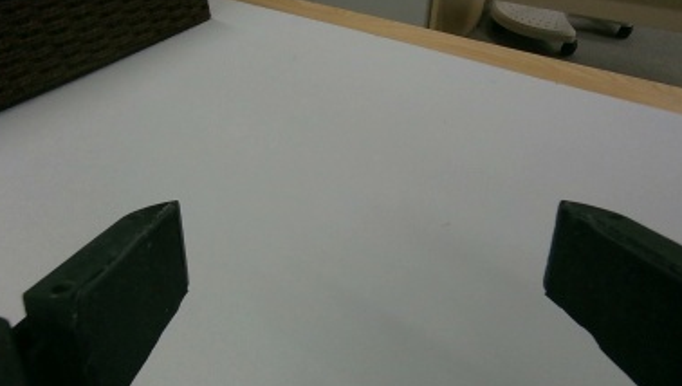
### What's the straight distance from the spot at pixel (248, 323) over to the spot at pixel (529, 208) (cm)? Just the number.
19.5

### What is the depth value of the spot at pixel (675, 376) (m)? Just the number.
0.070

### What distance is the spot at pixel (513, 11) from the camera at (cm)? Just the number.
169.6

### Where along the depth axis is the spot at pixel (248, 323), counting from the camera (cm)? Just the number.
20.9

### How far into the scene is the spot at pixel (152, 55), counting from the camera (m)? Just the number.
0.437

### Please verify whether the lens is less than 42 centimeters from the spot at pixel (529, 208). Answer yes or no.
Yes

